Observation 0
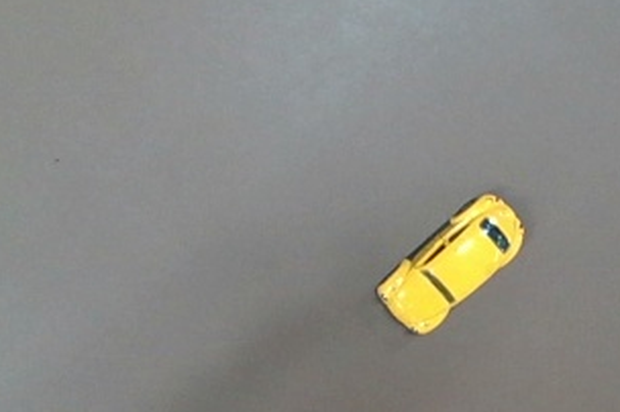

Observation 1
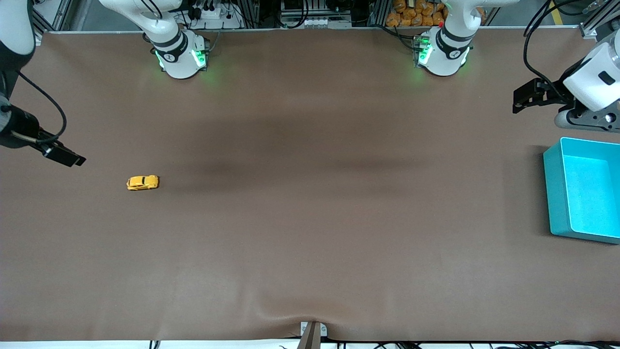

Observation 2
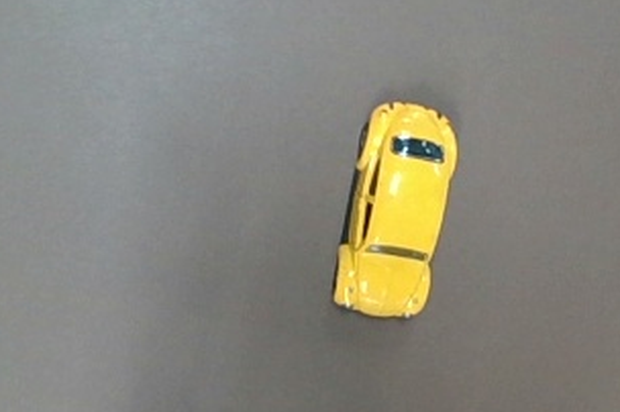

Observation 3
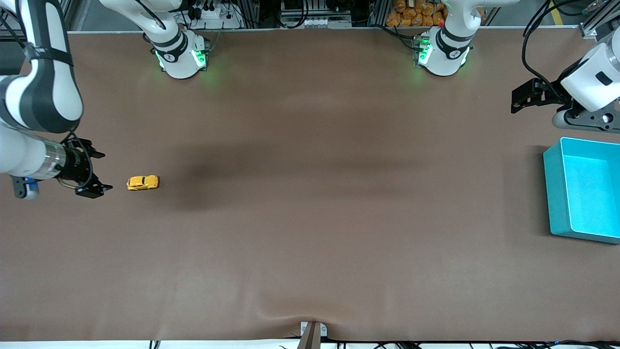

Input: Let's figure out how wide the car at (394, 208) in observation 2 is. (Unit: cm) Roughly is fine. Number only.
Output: 5
